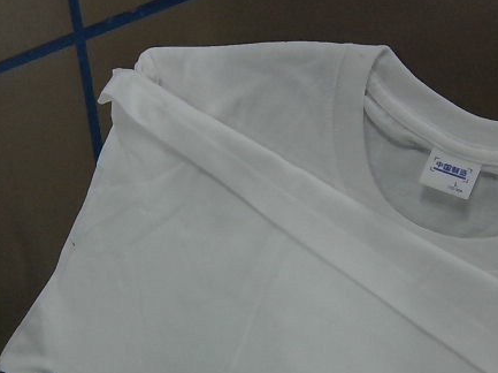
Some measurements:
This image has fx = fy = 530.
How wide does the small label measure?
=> 1.2 inches.
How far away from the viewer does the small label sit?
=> 12.1 inches.
